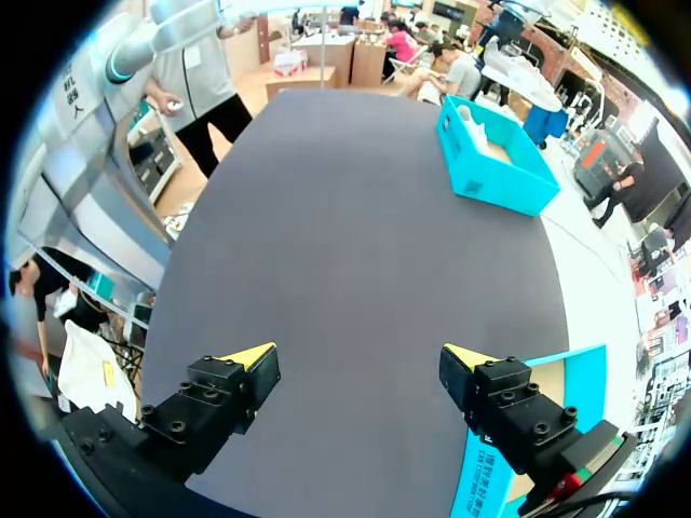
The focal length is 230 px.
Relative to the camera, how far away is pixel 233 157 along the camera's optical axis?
0.523 metres

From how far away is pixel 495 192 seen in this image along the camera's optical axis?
486mm

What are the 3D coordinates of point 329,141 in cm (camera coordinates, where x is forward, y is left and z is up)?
(57.1, 8.7, 34.8)

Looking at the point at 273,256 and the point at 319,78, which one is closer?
the point at 273,256

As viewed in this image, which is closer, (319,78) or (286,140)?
(286,140)

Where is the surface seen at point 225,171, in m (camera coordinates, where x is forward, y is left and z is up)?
(0.498, 0.366, 0.255)

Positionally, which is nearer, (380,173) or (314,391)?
(314,391)

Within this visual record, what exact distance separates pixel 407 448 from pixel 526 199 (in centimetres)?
63.8

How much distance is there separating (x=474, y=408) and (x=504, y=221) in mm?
578

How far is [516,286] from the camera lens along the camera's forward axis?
42.5cm

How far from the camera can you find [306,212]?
45.6 centimetres

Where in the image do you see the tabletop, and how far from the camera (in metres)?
(346, 239), 0.435 metres

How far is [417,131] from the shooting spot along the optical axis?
25.36 inches

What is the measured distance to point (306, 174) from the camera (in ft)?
1.656

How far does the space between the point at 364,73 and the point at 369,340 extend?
128.29 inches

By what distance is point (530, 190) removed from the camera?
447mm

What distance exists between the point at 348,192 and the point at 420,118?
503 millimetres

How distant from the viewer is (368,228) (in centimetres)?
45.0
